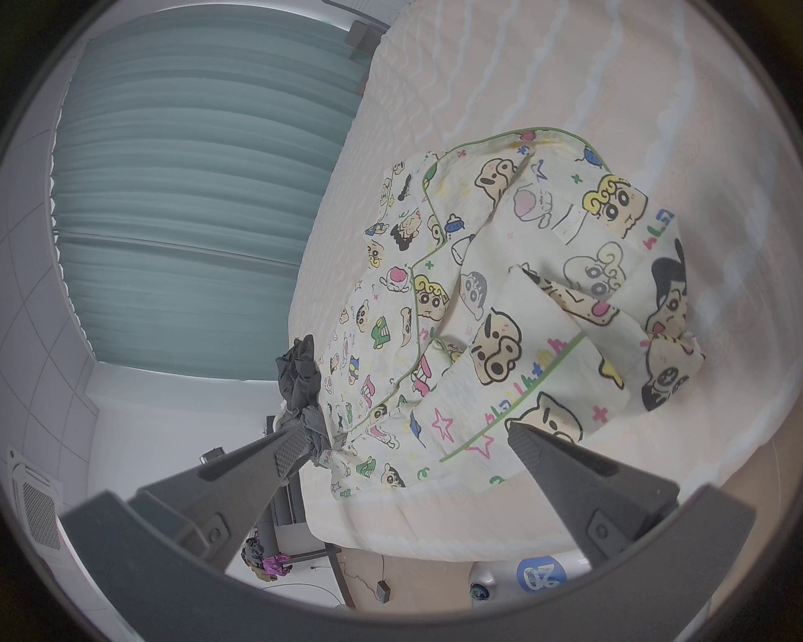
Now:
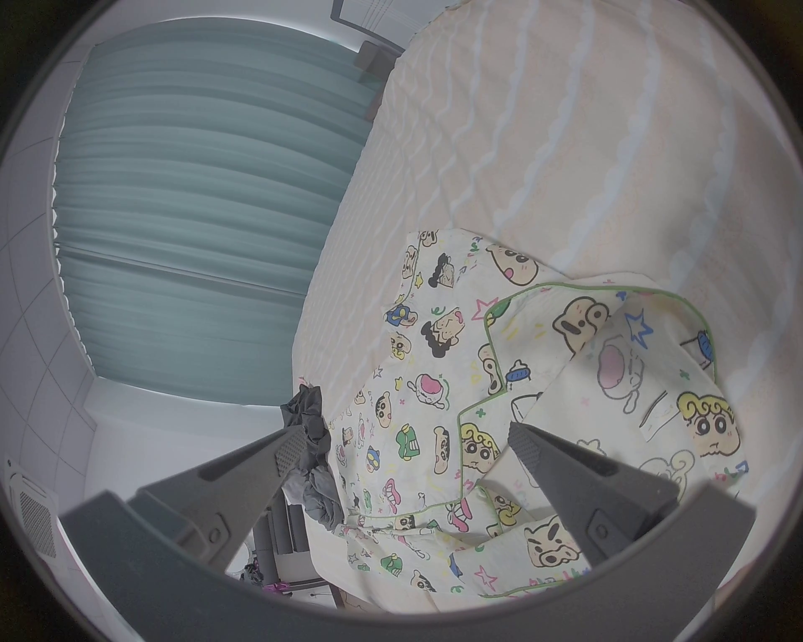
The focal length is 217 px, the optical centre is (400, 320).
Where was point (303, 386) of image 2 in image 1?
[297, 341]
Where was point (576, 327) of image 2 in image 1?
[491, 180]
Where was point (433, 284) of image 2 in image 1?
[401, 198]
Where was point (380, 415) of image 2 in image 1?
[360, 322]
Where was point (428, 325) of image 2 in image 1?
[396, 227]
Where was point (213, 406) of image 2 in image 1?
[214, 382]
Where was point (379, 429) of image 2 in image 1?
[359, 335]
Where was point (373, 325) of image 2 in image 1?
[357, 252]
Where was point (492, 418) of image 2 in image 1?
[439, 268]
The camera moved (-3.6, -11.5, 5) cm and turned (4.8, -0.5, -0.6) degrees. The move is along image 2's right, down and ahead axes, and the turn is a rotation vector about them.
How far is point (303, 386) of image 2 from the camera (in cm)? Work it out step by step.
Same point in image 1: (297, 341)
Lens distortion: too large to triangulate
Depth ≈ 79.8 cm
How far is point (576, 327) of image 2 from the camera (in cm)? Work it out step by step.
Same point in image 1: (491, 180)
Lens distortion: too large to triangulate
Depth ≈ 12.3 cm
